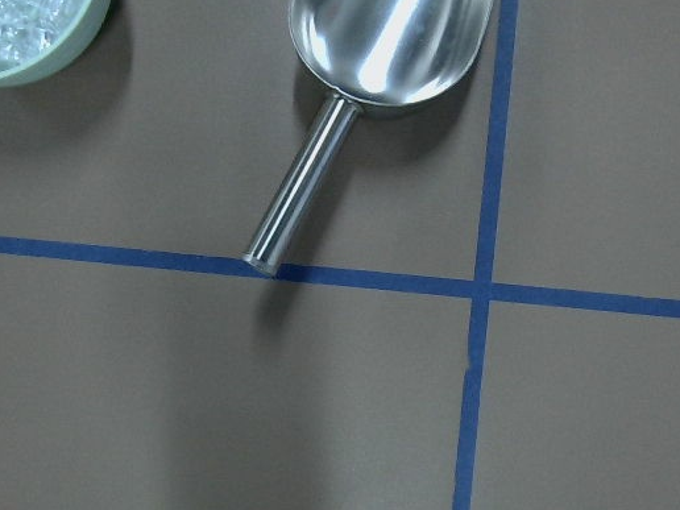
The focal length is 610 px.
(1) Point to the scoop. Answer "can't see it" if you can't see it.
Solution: (393, 19)
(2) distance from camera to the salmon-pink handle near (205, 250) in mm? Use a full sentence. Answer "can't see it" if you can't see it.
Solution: can't see it
